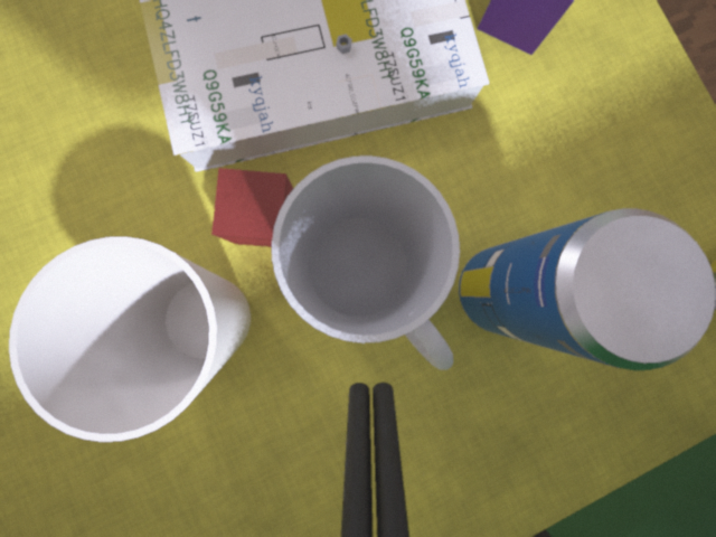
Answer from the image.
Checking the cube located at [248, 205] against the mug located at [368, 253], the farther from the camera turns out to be the mug.
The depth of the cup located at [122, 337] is 20cm.
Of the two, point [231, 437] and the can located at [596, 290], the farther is point [231, 437].
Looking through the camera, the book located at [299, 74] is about 22cm away.
